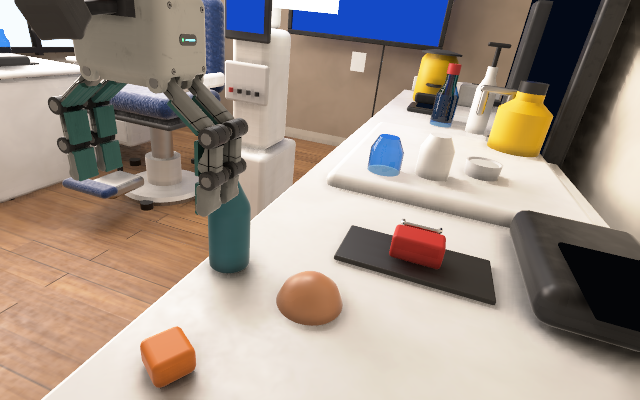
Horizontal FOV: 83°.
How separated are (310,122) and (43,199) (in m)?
2.933

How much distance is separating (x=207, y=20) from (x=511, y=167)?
2.329 metres

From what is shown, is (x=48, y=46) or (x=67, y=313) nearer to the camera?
(x=67, y=313)

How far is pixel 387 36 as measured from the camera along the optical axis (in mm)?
3784

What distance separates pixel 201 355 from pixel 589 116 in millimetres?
1820

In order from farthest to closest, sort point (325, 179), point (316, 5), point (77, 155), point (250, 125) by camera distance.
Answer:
point (250, 125) → point (316, 5) → point (325, 179) → point (77, 155)

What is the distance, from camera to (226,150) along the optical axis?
294mm

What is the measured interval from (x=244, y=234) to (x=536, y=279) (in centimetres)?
50.7

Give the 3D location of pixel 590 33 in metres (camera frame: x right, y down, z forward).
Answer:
(1.008, -0.620, 1.338)

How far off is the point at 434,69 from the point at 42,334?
8.765ft

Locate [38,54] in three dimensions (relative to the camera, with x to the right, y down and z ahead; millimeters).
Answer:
(-2812, -1453, 3587)

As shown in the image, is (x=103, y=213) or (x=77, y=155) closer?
(x=77, y=155)

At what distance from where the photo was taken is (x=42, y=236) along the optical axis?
2214 millimetres

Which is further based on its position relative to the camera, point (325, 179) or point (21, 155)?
point (21, 155)

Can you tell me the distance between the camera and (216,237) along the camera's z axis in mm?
602

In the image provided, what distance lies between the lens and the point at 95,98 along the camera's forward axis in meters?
0.318

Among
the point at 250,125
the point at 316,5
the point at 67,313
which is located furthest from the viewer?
the point at 250,125

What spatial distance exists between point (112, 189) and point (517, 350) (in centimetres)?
235.4

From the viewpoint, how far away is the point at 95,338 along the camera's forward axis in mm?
1580

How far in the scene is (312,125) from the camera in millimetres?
4632

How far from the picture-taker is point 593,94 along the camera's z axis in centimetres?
158.6

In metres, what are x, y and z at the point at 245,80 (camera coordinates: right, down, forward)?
(-0.455, -0.730, 2.195)

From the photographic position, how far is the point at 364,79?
4.206 metres
